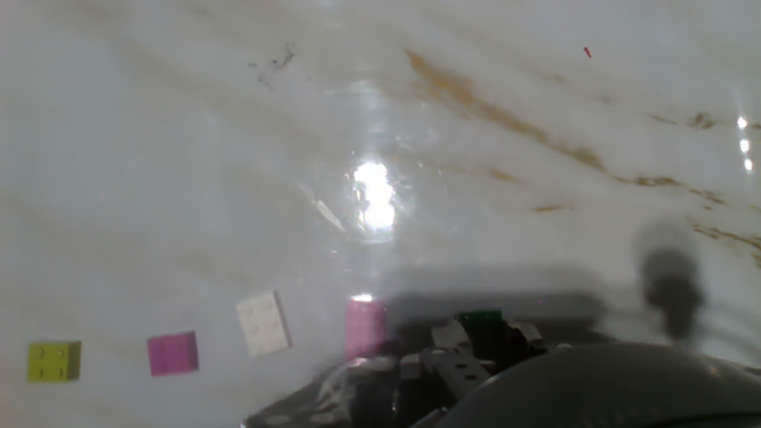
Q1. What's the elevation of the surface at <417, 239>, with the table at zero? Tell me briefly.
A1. Its height is 0.0 in.

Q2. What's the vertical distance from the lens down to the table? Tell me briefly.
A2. It's 9.1 in up.

